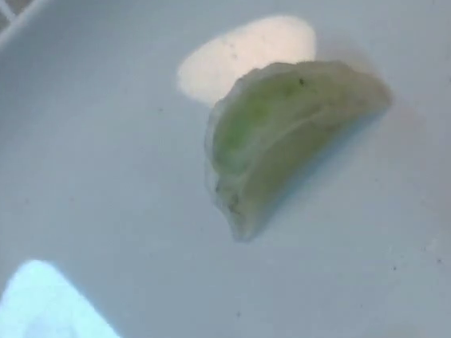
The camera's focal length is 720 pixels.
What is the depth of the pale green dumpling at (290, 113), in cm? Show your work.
Actual size ≈ 4.1 cm
Edges: (213, 188), (343, 63)
Size in the image = √((343 − 213)² + (188 − 63)²) = 180 px
Depth = focal length × actual size ÷ size in the image = 720 × 4.1 ÷ 180 = 16.4 cm
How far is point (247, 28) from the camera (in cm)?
17.0
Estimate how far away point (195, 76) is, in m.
0.176
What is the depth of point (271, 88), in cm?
16.1
